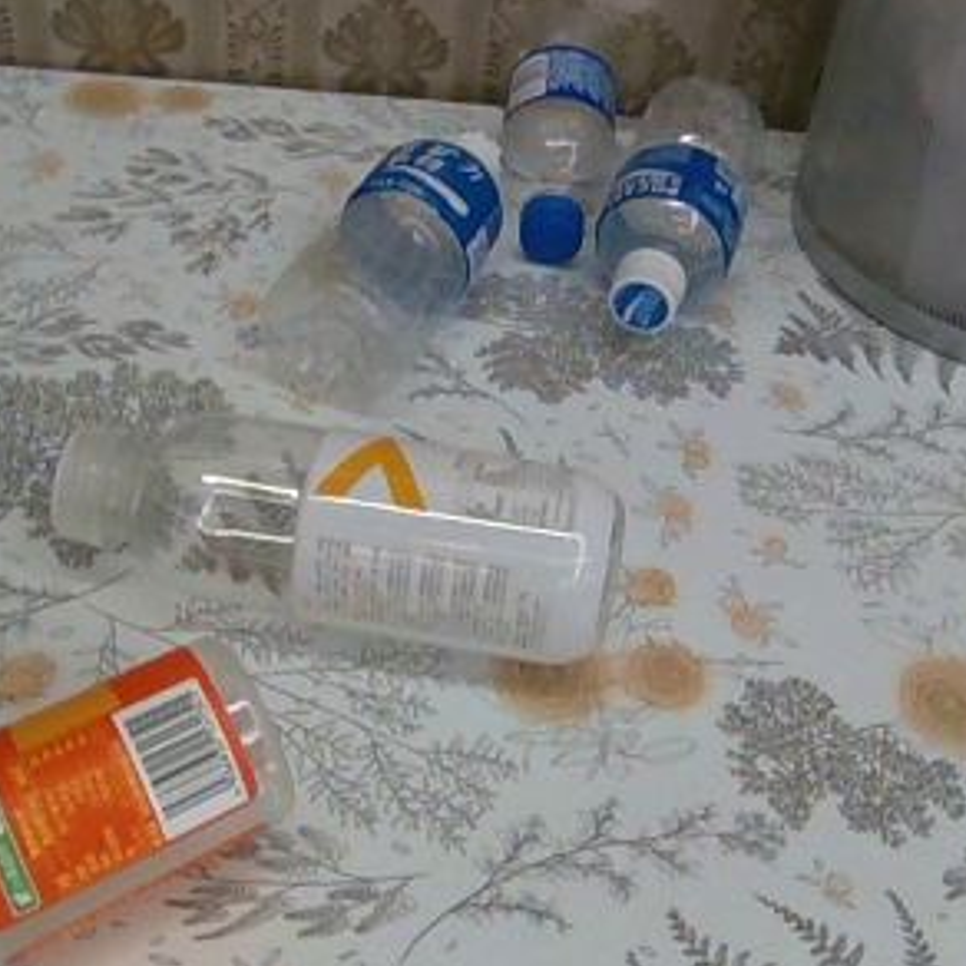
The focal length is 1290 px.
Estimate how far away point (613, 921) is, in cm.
38.6
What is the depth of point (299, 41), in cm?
69.8
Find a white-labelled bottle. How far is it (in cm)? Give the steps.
Location: (405, 540)
Opposite edges: (58, 476), (612, 575)
Size in pixels = sqrt((612 - 58)**2 + (575 - 476)**2) = 563 px
True size ~ 18.3 cm
Depth = focal length * true size / size in pixels = 1290 * 18.3 / 563 = 41.9 cm
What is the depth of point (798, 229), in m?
0.66
